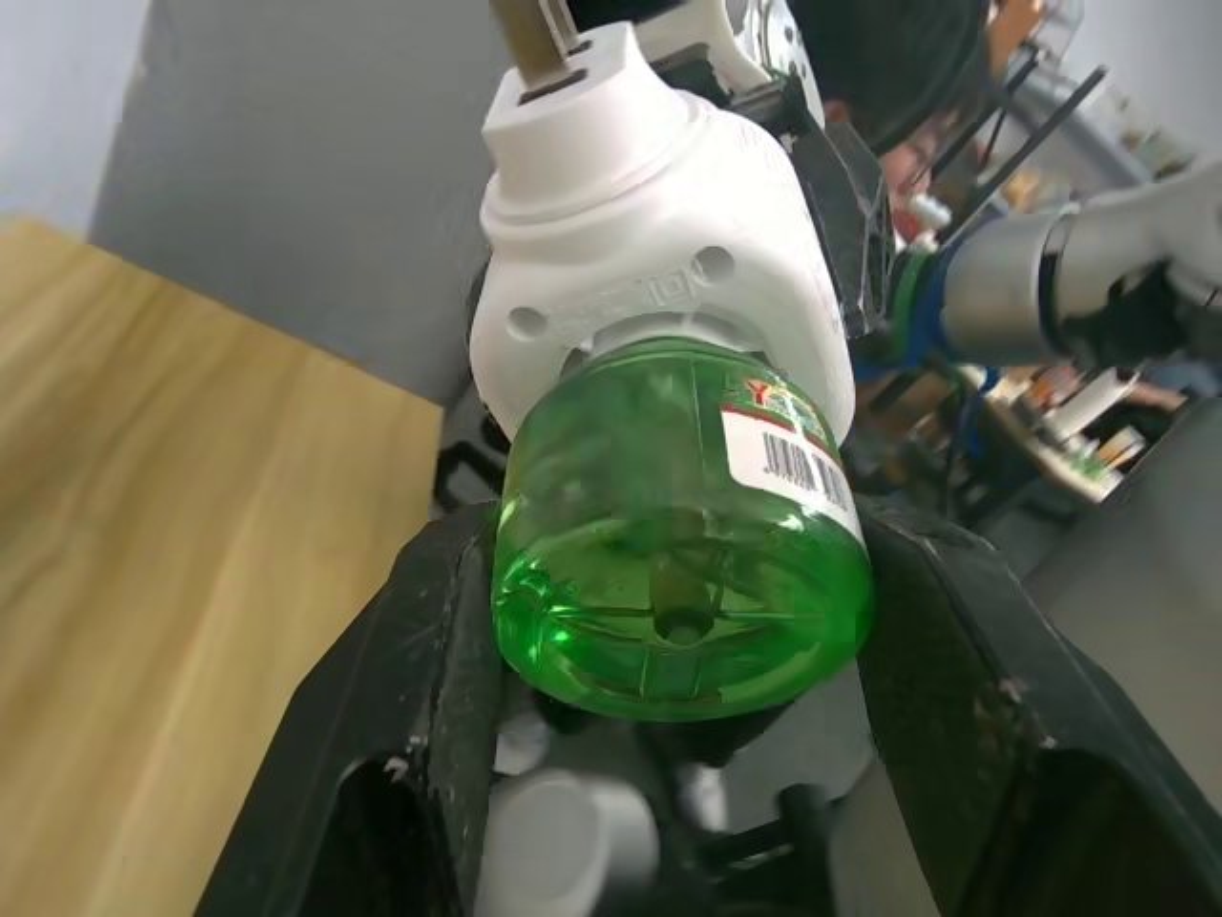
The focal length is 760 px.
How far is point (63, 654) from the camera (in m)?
0.307
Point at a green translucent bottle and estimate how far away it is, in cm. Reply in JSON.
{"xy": [680, 577], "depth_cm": 7.7}
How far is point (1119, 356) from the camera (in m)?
0.284
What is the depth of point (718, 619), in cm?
8.0
